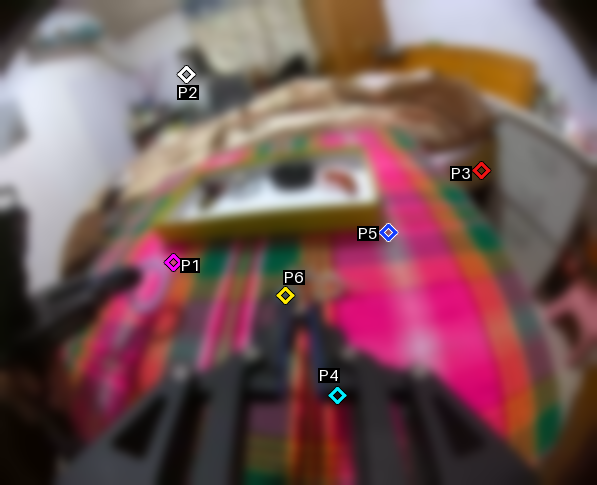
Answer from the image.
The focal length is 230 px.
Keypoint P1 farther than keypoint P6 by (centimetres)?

~13 cm

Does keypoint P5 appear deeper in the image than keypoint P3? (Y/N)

N

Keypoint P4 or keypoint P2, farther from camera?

keypoint P2

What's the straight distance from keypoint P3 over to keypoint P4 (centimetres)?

~89 cm

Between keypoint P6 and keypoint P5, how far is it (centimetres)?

~14 cm

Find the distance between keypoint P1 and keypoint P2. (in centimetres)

~290 cm

